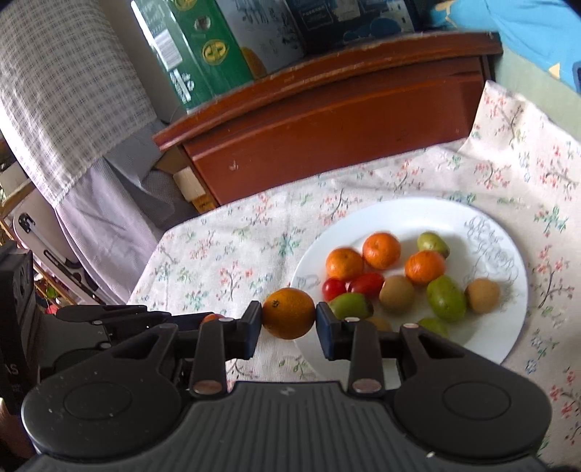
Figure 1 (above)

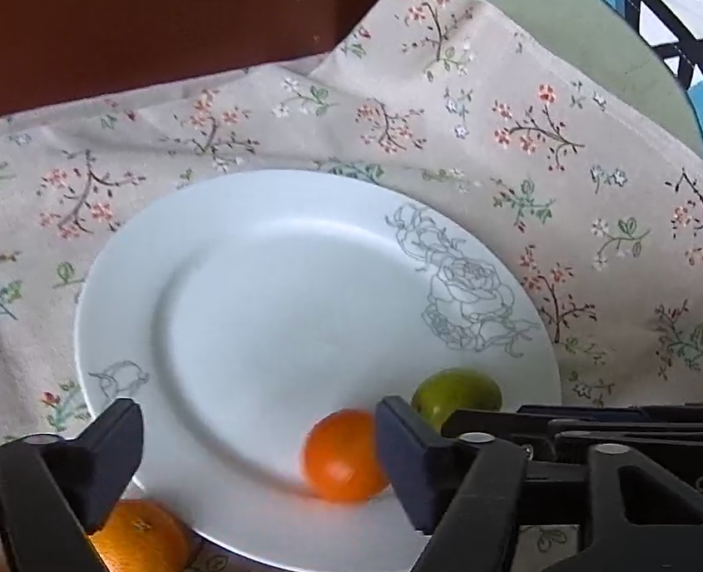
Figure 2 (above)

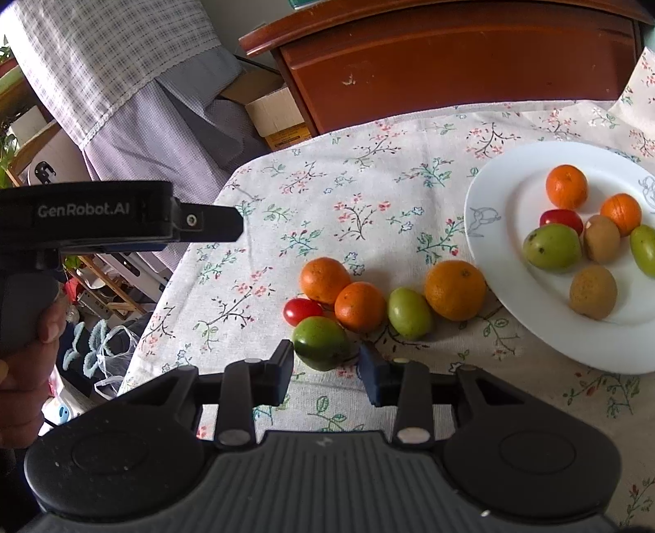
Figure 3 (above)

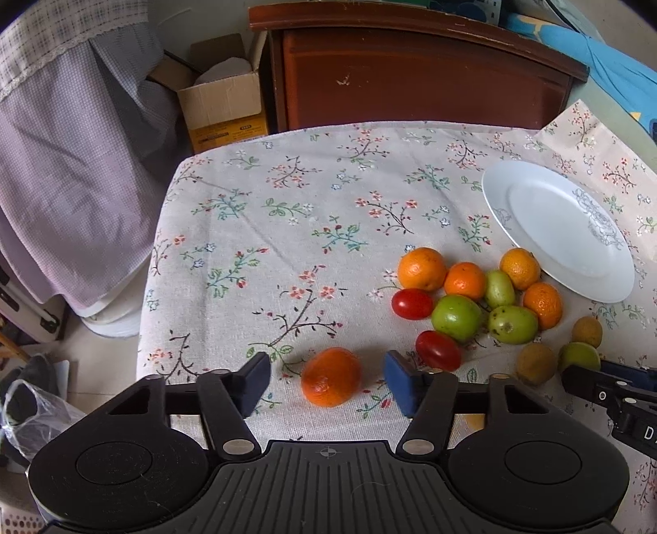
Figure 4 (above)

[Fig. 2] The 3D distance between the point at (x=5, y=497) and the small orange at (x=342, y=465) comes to 135 mm.
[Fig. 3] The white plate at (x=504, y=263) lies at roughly 155 mm from the camera.
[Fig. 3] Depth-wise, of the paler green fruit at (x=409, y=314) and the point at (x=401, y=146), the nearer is the paler green fruit at (x=409, y=314).
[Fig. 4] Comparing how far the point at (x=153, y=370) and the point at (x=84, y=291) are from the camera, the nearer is the point at (x=153, y=370).
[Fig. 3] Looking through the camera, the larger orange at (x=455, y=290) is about 144 mm away.
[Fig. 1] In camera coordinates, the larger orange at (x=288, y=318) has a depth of 136 mm.
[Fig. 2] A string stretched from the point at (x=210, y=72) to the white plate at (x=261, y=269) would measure 161 mm.
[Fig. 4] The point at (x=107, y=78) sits 249 mm from the camera.
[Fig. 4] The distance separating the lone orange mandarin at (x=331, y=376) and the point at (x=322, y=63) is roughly 307 mm.
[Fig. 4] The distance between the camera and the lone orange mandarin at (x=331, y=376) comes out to 144 mm.
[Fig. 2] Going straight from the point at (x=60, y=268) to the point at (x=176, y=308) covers 59 mm.
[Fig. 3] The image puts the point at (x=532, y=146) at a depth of 198 mm.
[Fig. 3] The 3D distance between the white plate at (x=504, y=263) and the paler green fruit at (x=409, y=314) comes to 66 mm.
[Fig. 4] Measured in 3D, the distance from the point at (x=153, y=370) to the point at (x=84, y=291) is 358 mm.
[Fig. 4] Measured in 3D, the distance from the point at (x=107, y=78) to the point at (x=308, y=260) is 369 mm.
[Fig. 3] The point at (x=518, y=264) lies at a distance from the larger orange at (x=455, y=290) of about 51 mm.
